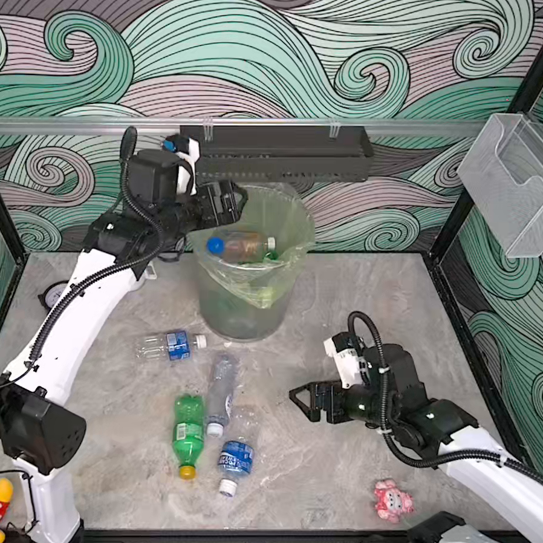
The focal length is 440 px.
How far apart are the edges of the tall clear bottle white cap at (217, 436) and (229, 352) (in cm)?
18.9
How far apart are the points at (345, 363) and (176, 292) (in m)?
0.531
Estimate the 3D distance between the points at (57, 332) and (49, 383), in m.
0.057
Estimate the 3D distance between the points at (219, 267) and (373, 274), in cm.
54.7
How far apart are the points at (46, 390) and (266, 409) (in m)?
0.579
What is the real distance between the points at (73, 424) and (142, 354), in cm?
45.8
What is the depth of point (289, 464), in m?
0.861
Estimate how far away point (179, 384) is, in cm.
97.8
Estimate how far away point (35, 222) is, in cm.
120.0
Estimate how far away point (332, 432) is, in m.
0.908
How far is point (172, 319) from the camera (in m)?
1.093
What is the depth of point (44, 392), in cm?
46.2
